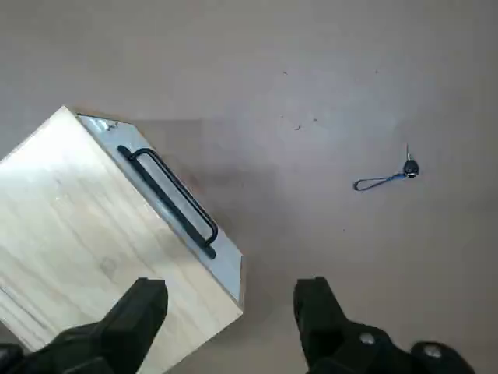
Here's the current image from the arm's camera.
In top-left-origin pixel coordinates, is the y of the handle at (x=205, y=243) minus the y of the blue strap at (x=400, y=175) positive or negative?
positive
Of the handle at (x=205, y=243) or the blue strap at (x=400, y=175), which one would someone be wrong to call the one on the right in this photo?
the handle
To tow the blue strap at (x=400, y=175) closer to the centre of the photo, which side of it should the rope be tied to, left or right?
left
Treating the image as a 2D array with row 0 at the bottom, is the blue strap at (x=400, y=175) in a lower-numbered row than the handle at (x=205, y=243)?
no
